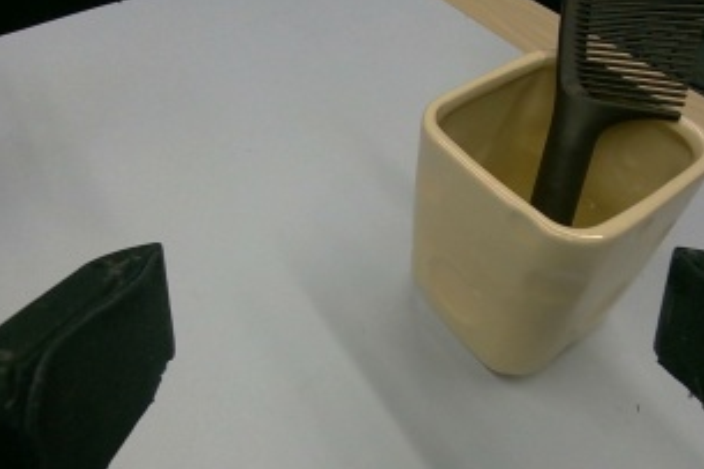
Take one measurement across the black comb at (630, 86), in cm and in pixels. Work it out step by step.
True size: about 4.6 cm
Endpoints: (556, 71), (685, 97)
Size in the image = sqrt((685 - 556)^2 + (97 - 71)^2) = 132 px
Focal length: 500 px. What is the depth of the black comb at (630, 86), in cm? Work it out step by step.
Distance from the camera = focal length * true size / size in the image = 500 * 4.6 / 132 = 17.4 cm
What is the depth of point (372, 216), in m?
0.29
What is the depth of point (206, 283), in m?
0.27
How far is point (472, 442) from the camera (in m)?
0.21
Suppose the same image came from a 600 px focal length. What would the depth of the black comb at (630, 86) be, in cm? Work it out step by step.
Distance from the camera = focal length * true size / size in the image = 600 * 4.6 / 132 = 20.9 cm
